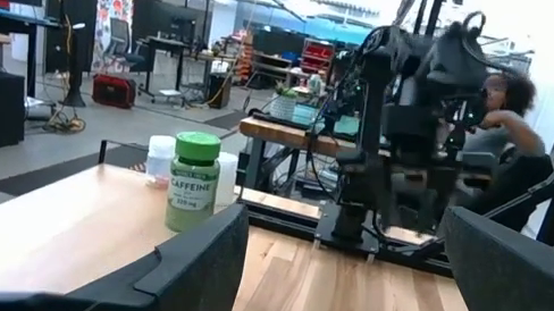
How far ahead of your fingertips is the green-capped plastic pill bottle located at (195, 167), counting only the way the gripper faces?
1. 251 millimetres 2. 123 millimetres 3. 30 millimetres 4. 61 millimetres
1. 251 millimetres
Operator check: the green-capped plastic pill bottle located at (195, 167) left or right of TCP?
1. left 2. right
1. left
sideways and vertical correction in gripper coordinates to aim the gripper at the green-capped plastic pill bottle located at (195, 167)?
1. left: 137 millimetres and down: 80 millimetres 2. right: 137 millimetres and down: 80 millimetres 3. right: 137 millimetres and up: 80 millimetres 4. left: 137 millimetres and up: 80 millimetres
1. left: 137 millimetres and down: 80 millimetres
